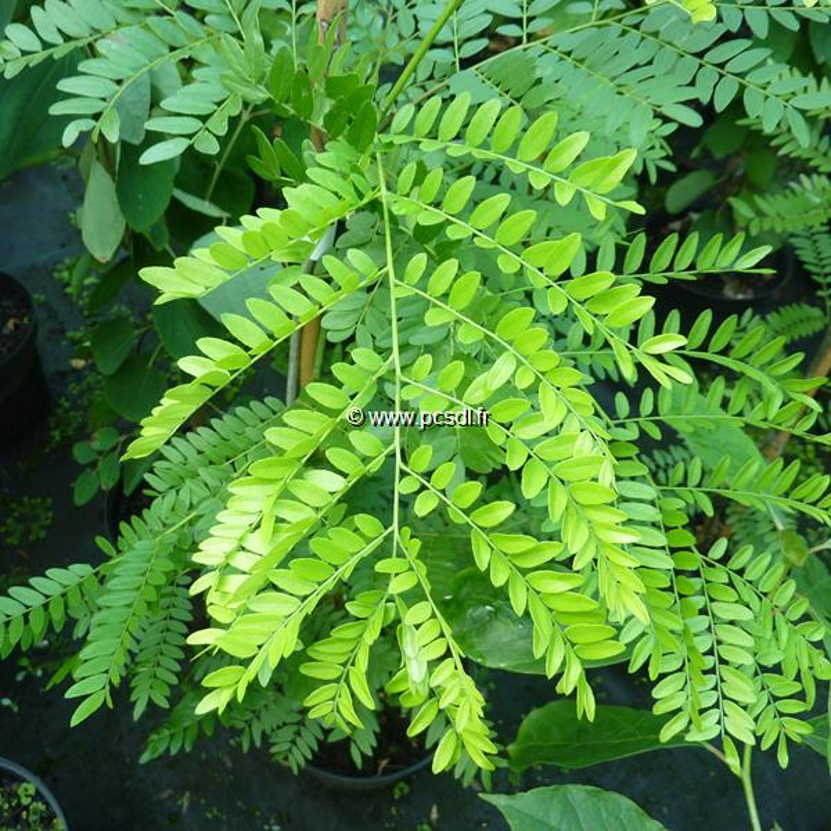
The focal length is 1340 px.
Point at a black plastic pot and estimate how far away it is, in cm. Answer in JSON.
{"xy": [366, 780], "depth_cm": 176.1}
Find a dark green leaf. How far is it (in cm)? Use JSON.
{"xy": [585, 736], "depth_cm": 132.6}
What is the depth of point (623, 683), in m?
2.051
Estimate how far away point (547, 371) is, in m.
1.050
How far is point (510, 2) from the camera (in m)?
1.251
